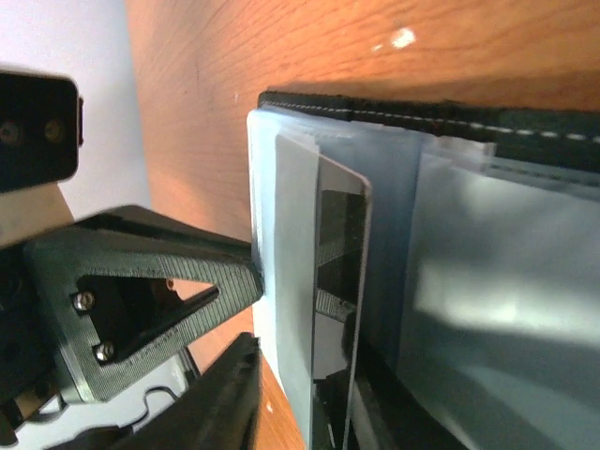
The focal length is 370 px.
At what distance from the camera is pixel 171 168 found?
34.2 centimetres

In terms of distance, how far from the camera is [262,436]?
0.21 meters

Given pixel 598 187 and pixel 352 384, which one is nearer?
pixel 598 187

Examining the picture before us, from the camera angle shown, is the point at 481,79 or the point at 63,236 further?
the point at 63,236

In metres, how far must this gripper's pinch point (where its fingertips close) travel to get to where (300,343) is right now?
0.004

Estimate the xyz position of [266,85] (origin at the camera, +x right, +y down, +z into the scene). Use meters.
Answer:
(-0.012, -0.051, 0.135)

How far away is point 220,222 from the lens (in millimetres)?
220

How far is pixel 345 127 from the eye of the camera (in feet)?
0.29

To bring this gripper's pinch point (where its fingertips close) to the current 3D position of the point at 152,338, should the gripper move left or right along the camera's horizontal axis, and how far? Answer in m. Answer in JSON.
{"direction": "left", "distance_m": 0.057}

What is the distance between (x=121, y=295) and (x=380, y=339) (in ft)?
0.39

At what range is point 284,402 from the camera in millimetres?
173

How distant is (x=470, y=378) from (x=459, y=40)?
0.209 feet

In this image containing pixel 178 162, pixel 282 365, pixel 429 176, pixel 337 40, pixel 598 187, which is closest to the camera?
pixel 598 187

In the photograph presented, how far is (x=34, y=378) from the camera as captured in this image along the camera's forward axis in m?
0.13

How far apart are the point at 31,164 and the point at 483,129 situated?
0.498 ft

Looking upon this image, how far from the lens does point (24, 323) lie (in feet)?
0.42

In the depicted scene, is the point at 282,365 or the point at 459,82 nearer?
the point at 459,82

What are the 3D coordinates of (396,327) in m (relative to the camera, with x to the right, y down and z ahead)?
(0.023, 0.025, 0.088)

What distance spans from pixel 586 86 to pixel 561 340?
0.122 feet

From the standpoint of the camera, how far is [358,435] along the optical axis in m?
0.08

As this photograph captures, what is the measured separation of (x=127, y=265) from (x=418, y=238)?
99mm

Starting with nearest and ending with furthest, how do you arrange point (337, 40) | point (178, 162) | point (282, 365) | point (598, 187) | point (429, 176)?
point (598, 187) → point (429, 176) → point (337, 40) → point (282, 365) → point (178, 162)

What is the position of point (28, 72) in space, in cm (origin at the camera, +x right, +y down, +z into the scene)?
(-9.6, -5.3, 12.9)

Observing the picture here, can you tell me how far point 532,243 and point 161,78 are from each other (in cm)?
33.1

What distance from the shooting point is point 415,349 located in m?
0.08

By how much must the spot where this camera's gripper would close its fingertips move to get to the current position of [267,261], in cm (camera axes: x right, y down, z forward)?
(-1.3, -2.0, 3.1)

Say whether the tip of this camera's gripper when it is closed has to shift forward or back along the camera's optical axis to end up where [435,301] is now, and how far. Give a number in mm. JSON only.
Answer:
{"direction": "back", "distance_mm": 19}
